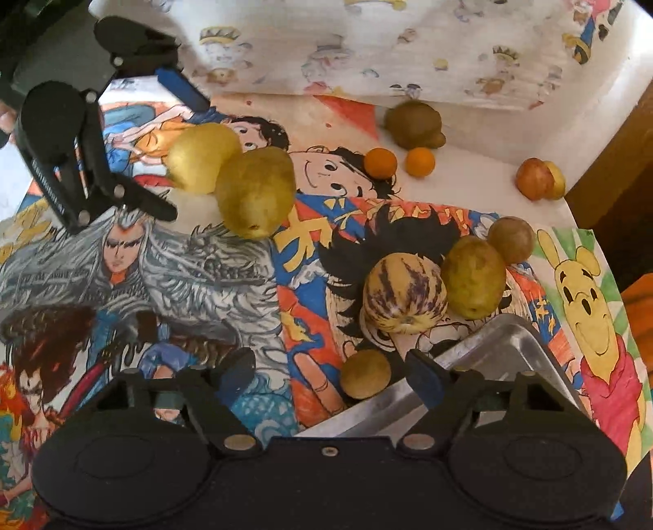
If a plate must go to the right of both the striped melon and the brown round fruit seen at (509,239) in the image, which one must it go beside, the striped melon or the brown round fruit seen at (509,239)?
the brown round fruit
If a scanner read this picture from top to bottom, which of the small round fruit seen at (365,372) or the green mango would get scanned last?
the small round fruit
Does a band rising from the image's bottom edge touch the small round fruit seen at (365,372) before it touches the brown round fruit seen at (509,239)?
yes
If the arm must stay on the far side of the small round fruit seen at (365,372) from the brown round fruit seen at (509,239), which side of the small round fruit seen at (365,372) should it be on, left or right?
left
